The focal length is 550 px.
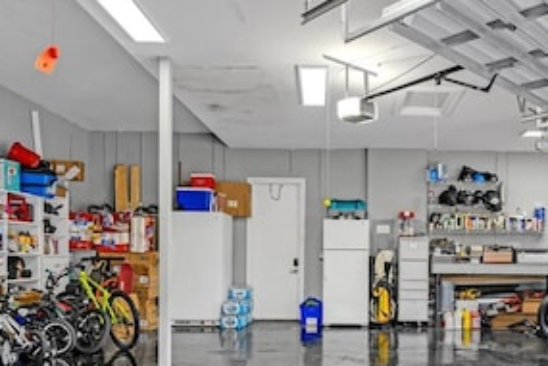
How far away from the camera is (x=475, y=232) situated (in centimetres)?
879

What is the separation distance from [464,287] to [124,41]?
6064mm

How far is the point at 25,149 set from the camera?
7438 mm

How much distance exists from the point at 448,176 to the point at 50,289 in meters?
6.22

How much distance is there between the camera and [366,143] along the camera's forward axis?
8849 mm

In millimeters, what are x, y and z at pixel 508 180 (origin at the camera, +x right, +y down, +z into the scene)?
(3978, -51, 8861)

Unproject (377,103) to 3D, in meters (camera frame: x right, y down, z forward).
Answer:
(1.24, -0.90, 6.44)

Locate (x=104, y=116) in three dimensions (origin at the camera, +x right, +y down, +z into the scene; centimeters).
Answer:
(-239, -89, 872)

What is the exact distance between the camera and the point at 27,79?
23.6 ft

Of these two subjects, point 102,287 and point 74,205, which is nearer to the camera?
point 102,287

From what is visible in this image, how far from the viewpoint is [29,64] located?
6663 millimetres

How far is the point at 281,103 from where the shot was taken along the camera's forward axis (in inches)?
266

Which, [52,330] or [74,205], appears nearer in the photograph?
[52,330]

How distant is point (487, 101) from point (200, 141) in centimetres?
501

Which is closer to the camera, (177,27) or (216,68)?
(177,27)

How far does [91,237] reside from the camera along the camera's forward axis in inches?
337

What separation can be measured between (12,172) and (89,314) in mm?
2247

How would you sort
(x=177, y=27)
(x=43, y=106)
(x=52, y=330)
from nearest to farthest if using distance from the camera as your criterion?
1. (x=177, y=27)
2. (x=52, y=330)
3. (x=43, y=106)

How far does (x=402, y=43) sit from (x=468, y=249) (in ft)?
16.4

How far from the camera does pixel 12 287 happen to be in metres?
7.20

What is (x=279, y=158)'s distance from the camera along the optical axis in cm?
952

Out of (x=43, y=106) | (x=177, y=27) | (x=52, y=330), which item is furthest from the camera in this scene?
(x=43, y=106)

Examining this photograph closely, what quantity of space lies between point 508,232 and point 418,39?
5.98 metres
